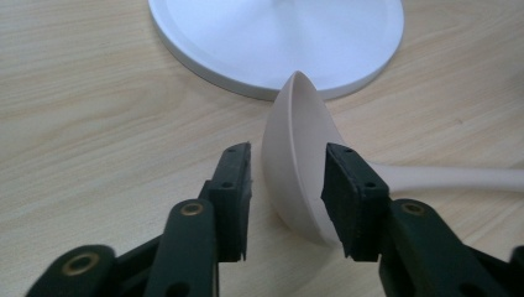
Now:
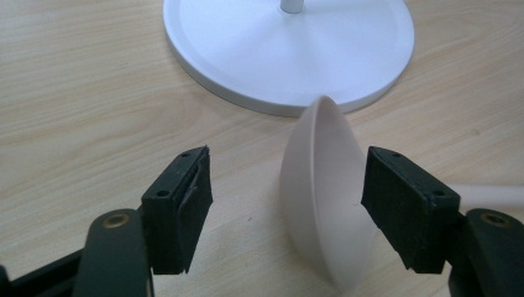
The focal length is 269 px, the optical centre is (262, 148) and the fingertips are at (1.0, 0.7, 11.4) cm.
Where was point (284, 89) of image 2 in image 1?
[271, 74]
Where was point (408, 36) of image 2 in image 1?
[397, 22]
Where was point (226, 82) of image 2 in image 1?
[213, 65]
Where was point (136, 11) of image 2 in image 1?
out of view
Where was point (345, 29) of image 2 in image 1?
[335, 15]
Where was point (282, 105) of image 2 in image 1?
[268, 89]
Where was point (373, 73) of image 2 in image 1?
[360, 60]
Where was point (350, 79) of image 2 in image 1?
[337, 65]
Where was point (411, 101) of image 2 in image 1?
[398, 89]
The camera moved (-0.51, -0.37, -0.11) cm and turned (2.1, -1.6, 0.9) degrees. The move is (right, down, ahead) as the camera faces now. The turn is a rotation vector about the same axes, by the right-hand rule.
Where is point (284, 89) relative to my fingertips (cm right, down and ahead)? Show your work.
Match in image 1: (271, 74)
Lens distortion: small
With the camera's turn undone = (271, 74) rotated by (-2.1, 1.6, -0.9) degrees = (277, 84)
Shift in x = 277 - 284 = -7 px, too small to triangulate
Estimated depth: about 18.4 cm
Right of the camera = (x - centre x) * depth / focal length = (284 - 262) * 18.4 / 269 = 1.5 cm
Down from the camera = (y - centre y) * depth / focal length = (89 - 148) * 18.4 / 269 = -4.0 cm
From the fingertips = (right, down, depth) - fingertips = (1.5, -4.0, 18.4) - (1.0, 0.7, 11.4) = (0.5, -4.7, 7.0) cm
Between the fingers? no
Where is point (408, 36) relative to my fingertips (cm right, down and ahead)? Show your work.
Match in image 1: (397, 22)
Lens distortion: small
With the camera's turn undone = (397, 22) rotated by (-2.1, 1.6, -0.9) degrees = (402, 30)
Shift in x = 402 - 408 = -6 px, too small to triangulate
Estimated depth: about 21.9 cm
Right of the camera = (x - centre x) * depth / focal length = (408 - 262) * 21.9 / 269 = 11.9 cm
Down from the camera = (y - centre y) * depth / focal length = (36 - 148) * 21.9 / 269 = -9.1 cm
From the fingertips = (right, down, depth) - fingertips = (11.9, -9.1, 21.9) - (1.0, 0.7, 11.4) = (10.9, -9.8, 10.5) cm
Between the fingers? no
